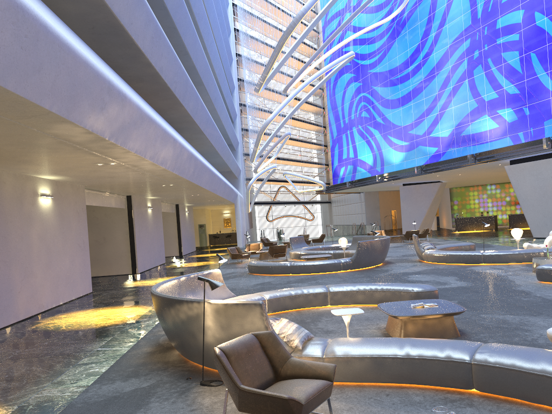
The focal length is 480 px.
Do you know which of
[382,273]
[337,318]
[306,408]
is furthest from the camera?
[382,273]

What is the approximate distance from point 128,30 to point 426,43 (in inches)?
1041

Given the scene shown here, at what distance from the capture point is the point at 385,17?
35.9m

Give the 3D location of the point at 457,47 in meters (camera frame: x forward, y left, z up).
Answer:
(28.72, -10.94, 10.56)

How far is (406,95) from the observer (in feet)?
112

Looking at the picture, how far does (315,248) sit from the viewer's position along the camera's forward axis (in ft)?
79.6

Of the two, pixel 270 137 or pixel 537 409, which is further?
pixel 270 137

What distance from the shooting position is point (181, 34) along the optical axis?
1669 centimetres

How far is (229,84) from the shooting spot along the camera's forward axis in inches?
1615

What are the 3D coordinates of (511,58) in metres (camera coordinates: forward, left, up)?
(24.96, -12.29, 8.61)

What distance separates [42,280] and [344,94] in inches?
1406

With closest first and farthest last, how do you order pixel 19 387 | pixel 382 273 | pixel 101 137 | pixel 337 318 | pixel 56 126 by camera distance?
pixel 19 387 < pixel 56 126 < pixel 101 137 < pixel 337 318 < pixel 382 273

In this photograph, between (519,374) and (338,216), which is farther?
(338,216)

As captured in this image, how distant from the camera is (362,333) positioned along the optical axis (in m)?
7.54

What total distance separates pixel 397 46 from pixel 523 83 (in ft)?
40.7

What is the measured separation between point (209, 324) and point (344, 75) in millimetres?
40537

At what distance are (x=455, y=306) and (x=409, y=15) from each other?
101ft

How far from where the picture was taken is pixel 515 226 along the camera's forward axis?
36.6 m

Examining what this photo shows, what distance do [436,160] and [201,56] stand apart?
58.6 ft

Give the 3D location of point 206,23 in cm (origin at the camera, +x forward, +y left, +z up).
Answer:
(2328, 338, 971)

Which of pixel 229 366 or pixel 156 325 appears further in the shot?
pixel 156 325

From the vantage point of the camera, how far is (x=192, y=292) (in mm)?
8883

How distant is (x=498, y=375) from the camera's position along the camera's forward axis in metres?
4.57
